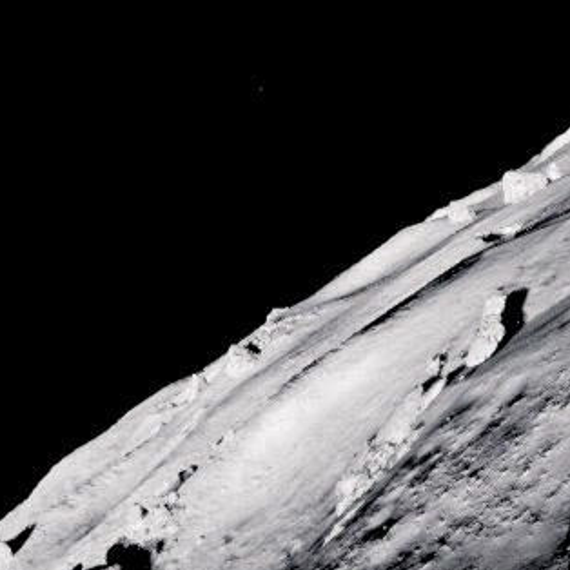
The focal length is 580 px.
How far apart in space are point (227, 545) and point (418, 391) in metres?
7.26

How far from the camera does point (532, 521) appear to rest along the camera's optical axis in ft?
15.4

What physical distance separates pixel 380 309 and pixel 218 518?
755 inches

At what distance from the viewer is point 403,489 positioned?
289 inches

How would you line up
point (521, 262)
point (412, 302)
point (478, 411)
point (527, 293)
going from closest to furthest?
point (478, 411) < point (527, 293) < point (521, 262) < point (412, 302)

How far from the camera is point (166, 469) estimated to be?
43.3m

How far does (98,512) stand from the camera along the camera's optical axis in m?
55.8

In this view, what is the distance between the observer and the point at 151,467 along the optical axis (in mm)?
55448

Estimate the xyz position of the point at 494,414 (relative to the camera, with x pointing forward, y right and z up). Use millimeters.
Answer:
(6929, 2630, -1637)

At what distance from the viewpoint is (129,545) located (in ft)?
61.6

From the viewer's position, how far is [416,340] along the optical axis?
15165 millimetres

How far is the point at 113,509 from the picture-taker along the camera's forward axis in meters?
46.2

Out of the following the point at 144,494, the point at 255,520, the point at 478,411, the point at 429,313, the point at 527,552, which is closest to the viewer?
the point at 527,552

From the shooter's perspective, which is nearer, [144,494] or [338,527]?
[338,527]

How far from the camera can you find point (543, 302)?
11.2 metres

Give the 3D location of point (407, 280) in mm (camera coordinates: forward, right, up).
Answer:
(35645, 7771, 185)

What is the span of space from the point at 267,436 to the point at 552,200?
17.5 meters

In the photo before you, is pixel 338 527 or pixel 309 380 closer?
pixel 338 527

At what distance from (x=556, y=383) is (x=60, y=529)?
203ft

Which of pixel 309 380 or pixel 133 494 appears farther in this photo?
pixel 133 494

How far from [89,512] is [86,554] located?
770 inches

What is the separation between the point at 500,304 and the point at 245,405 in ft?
108

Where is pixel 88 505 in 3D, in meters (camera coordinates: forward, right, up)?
(60.01, -19.34, -22.29)
